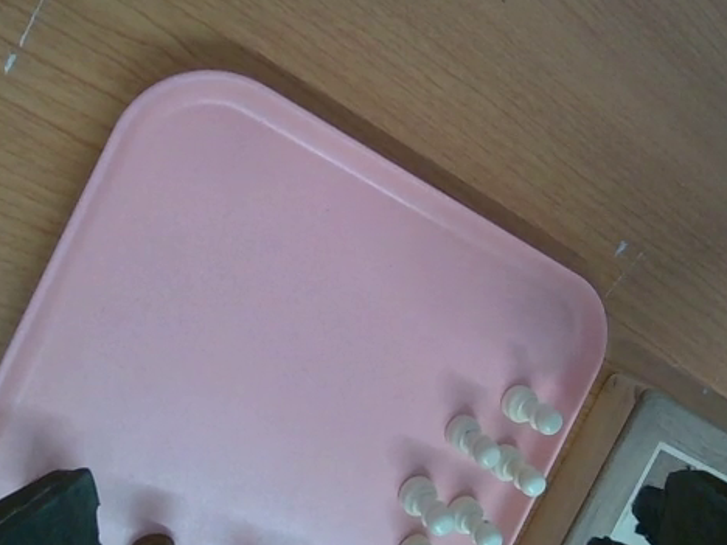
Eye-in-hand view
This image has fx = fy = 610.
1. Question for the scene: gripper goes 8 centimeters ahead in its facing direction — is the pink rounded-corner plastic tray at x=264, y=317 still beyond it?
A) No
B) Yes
B) Yes
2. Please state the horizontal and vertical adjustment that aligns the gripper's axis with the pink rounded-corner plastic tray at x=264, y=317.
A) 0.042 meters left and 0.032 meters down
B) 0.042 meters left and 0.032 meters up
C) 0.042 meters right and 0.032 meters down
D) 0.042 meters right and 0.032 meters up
A) 0.042 meters left and 0.032 meters down
